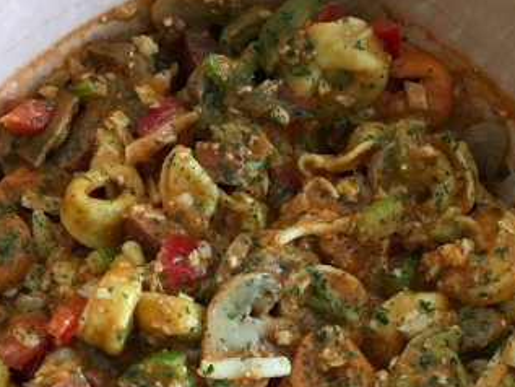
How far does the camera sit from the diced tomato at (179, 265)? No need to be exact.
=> I'd say 386 mm.
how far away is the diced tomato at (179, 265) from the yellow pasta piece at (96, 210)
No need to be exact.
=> It's about 25 mm.
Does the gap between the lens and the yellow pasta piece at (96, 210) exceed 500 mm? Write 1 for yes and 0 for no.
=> 0
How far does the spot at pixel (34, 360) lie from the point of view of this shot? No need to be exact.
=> Its depth is about 384 mm.
